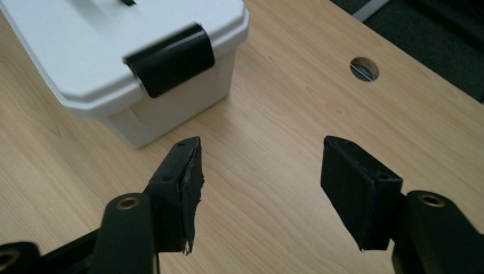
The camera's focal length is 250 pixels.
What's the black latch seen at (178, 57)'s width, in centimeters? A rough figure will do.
Roughly 4 centimeters.

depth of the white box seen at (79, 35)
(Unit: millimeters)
Roughly 195 millimeters.

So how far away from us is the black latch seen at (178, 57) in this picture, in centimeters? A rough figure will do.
Roughly 20 centimeters.

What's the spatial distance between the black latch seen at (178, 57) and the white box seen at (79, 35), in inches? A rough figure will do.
Roughly 3 inches.

